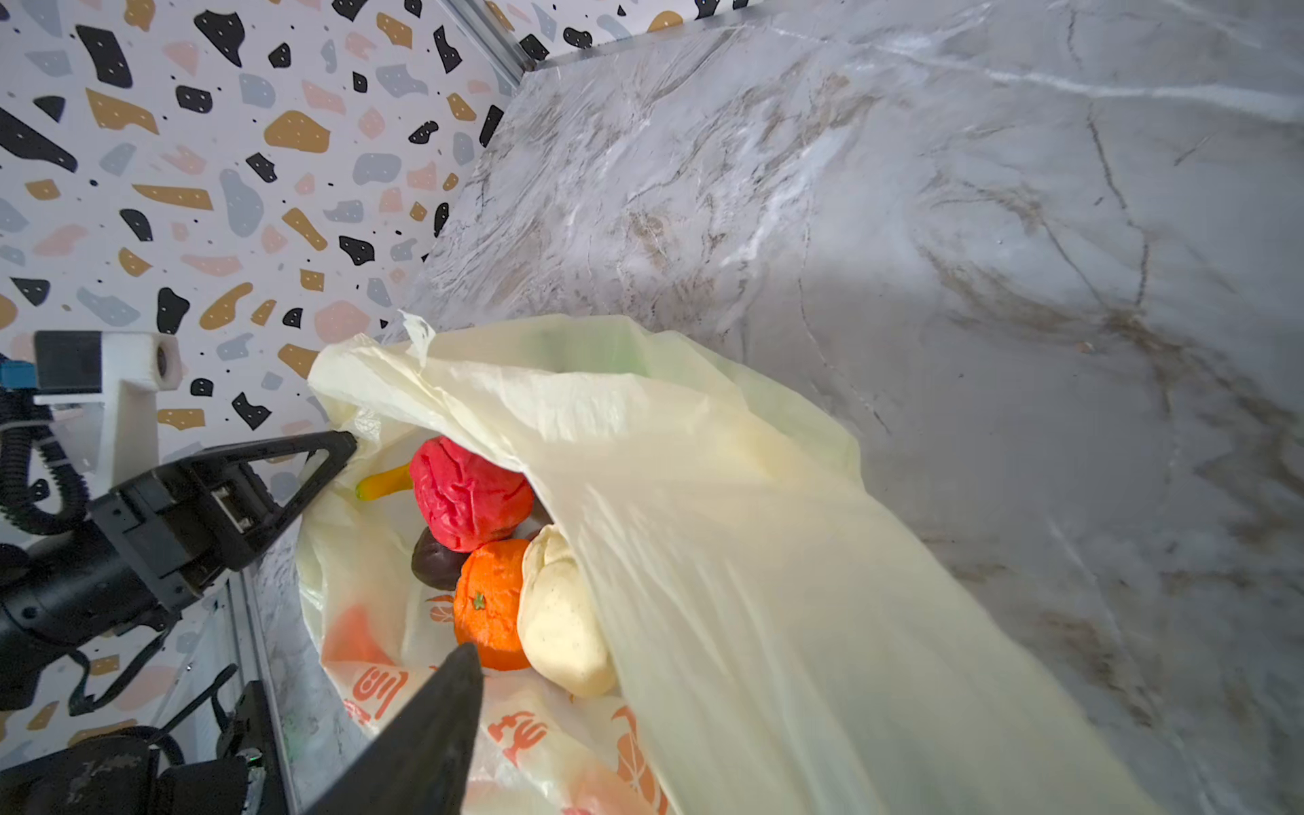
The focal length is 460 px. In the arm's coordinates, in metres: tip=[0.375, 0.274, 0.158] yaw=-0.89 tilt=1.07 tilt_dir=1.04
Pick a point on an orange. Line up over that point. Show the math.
Orange: pixel (486, 604)
Spot straight below the gripper: (820, 670)
Error right in the picture: about -0.156 m
Error up in the picture: about 0.028 m
Picture right, in the arm's axes = (cos(yaw), sin(yaw)) = (cos(-0.89), sin(-0.89)) = (0.629, -0.777)
Picture up, in the arm's axes = (-sin(yaw), cos(yaw)) = (0.777, 0.629)
Move = error right * picture right + error up * picture up = -0.156 * (0.629, -0.777) + 0.028 * (0.777, 0.629) = (-0.076, 0.139) m
Target = tip + move = (0.375, 0.274) + (-0.076, 0.139) = (0.299, 0.413) m
Length of the move = sqrt((-0.076)^2 + 0.139^2) = 0.158 m
Lined up already (within 0.02 m)? 0.158 >= 0.02, so no
